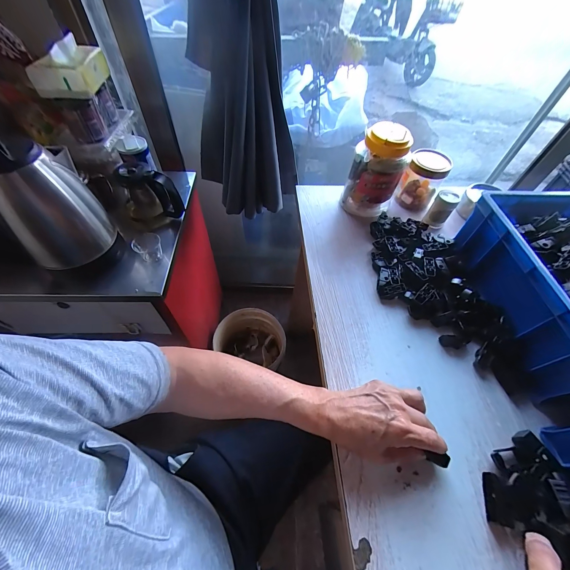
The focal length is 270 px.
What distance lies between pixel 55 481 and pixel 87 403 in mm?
64

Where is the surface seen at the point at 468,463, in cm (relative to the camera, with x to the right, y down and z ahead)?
(23.9, 23.3, 34.6)

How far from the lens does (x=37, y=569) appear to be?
6.28 inches

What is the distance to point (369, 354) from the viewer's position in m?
0.425

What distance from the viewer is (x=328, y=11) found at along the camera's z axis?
1.919ft

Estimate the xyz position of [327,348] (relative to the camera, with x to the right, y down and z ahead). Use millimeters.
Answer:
(68, 102, 429)

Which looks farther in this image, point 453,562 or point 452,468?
point 452,468

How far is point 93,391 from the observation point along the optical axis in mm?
260

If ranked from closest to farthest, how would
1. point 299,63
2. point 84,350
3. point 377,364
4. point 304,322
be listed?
point 84,350 → point 377,364 → point 299,63 → point 304,322

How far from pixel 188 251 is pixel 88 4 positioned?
2.192ft

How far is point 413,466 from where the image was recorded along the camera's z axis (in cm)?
34.1

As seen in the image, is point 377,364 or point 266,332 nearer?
point 377,364

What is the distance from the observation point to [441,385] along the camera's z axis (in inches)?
15.80

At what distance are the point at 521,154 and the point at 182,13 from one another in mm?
1698

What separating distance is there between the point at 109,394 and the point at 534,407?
56.1cm

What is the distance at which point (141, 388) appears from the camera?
11.86 inches

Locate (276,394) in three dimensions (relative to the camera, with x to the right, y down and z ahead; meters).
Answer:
(-0.011, 0.142, 0.344)

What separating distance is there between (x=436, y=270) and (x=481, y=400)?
0.218 meters

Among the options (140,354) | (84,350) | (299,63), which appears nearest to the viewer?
(84,350)

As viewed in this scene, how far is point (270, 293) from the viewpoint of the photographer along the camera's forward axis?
4.397 ft

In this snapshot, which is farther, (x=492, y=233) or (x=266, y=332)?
(x=266, y=332)

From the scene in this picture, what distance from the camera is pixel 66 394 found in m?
0.239

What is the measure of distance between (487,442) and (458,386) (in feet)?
0.239
